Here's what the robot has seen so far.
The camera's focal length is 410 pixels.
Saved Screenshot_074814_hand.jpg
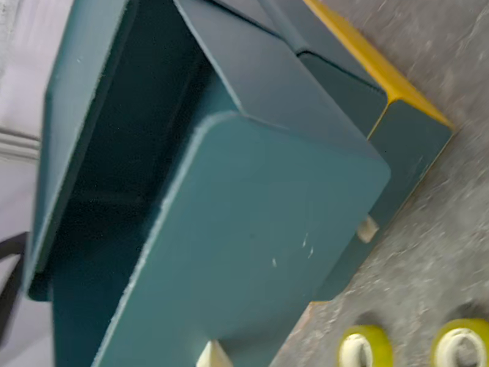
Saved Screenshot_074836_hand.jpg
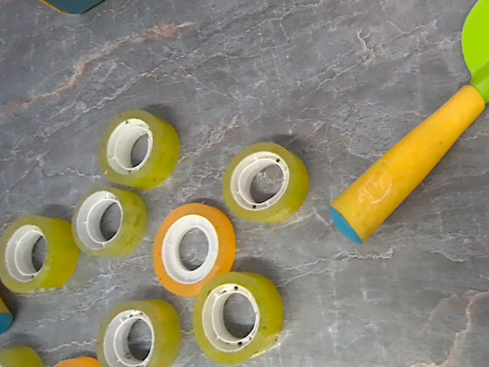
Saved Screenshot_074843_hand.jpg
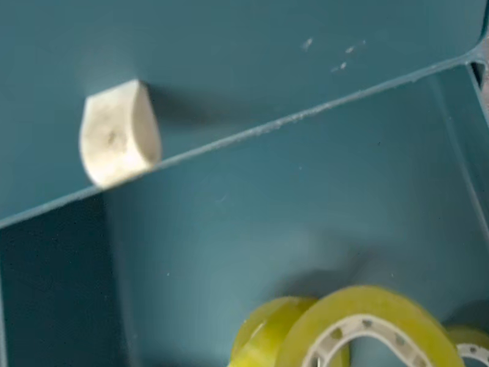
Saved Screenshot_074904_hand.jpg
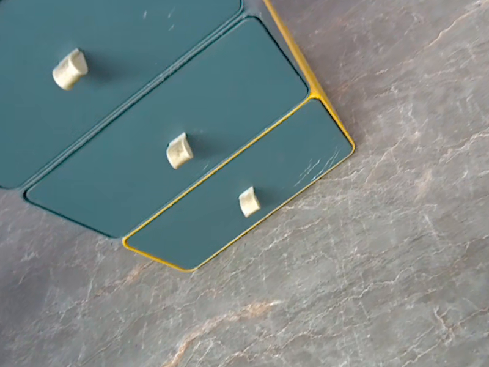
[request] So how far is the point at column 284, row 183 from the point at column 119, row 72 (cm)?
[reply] 14.7
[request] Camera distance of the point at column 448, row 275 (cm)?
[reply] 25.3
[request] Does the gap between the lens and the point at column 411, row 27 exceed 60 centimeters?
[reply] No
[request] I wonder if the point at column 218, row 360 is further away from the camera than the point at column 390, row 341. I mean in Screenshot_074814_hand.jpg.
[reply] No
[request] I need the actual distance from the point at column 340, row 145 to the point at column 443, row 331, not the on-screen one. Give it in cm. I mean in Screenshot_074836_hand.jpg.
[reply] 11.8
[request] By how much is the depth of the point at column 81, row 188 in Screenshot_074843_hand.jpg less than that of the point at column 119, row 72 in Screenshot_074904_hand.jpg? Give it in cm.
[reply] 12.8
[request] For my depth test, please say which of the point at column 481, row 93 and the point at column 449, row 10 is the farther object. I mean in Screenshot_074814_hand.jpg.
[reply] point at column 449, row 10
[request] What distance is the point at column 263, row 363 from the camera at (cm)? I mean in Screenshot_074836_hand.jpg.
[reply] 25.0
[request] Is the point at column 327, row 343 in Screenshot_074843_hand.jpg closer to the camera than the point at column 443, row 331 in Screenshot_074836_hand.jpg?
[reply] Yes
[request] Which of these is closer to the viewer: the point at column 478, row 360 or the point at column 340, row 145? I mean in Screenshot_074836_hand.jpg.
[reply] point at column 478, row 360
